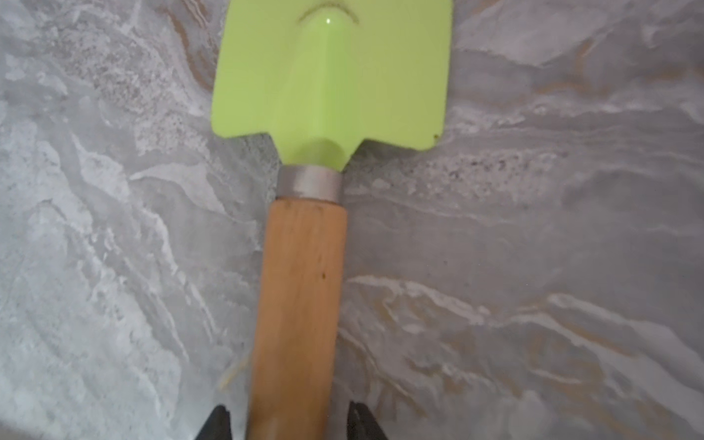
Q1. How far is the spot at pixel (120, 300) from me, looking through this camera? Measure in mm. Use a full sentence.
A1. Relative to the camera, the spot at pixel (120, 300) sits at a depth of 102 millimeters.

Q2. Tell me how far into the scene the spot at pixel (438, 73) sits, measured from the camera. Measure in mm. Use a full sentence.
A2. In this image, the depth of the spot at pixel (438, 73) is roughly 101 millimeters.

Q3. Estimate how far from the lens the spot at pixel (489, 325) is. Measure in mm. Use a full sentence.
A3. The spot at pixel (489, 325) sits 103 millimeters from the camera.

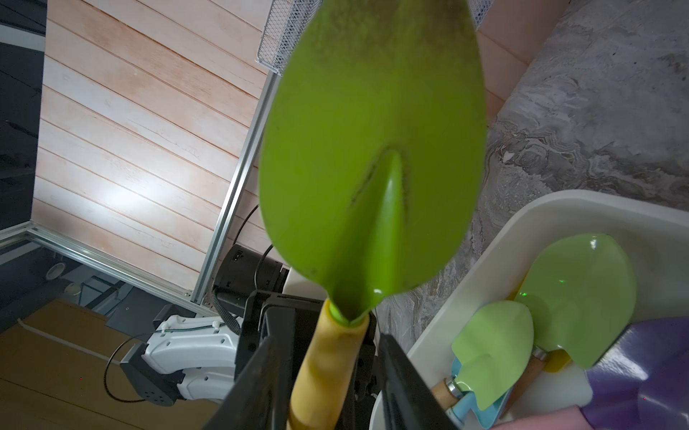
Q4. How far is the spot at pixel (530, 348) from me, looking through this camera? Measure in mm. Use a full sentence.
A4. Relative to the camera, the spot at pixel (530, 348) sits at a depth of 197 millimeters.

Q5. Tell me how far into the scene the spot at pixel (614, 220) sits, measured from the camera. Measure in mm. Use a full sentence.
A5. In this image, the depth of the spot at pixel (614, 220) is roughly 182 millimeters.

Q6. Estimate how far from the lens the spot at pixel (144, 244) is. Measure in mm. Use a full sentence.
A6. The spot at pixel (144, 244) sits 664 millimeters from the camera.

